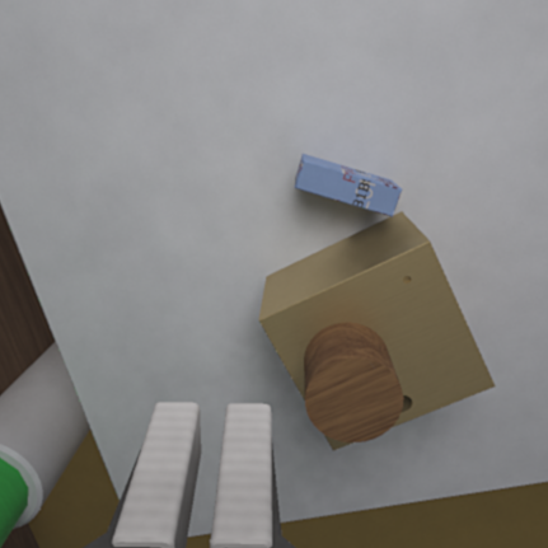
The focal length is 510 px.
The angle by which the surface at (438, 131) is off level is 0 degrees.
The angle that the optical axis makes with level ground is 71 degrees.
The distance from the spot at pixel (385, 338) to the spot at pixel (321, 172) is 4.1 inches.
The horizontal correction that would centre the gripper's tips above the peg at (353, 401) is 3.6 inches.
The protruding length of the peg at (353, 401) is 1.6 inches.
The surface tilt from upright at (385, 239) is 0 degrees.
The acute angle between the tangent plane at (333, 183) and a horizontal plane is 0 degrees.
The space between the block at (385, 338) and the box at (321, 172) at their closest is 0.4 inches.
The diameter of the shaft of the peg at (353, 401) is 2.0 inches.
